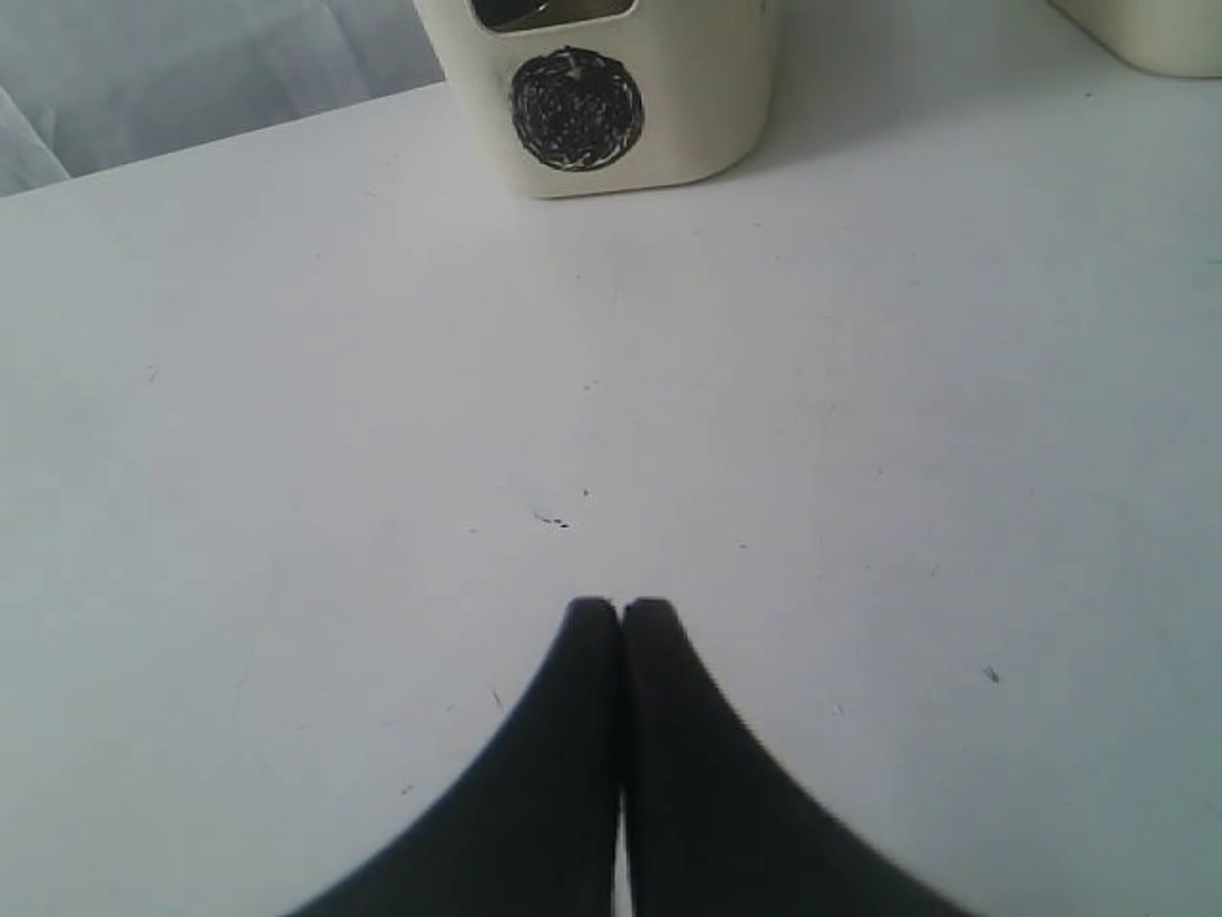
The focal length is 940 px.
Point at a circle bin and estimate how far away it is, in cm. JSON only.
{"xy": [611, 98], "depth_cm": 45.0}
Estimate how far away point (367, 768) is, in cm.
27.0
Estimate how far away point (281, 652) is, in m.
0.311
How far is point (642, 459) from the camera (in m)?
0.339
